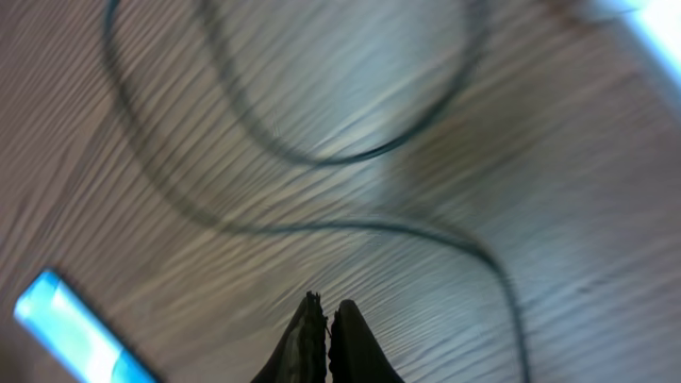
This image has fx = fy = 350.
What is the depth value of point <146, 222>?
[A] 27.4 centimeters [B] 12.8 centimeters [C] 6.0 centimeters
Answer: [A]
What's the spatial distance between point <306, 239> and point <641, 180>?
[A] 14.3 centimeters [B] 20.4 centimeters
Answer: [B]
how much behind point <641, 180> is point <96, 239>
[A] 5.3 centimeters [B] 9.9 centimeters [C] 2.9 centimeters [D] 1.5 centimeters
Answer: [B]
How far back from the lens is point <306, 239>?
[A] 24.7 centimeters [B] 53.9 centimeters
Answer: [A]
